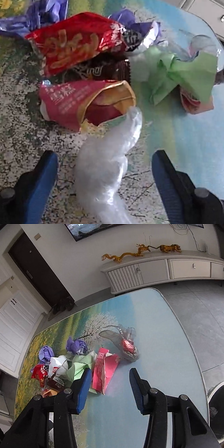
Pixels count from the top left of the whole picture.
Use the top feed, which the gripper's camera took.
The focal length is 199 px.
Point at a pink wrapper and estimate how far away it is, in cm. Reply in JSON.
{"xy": [85, 104], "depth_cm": 13.2}
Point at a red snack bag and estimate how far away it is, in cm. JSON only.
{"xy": [72, 45], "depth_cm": 14.5}
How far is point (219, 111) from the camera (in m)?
0.23
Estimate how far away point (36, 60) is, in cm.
18.4
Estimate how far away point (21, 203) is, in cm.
7.0
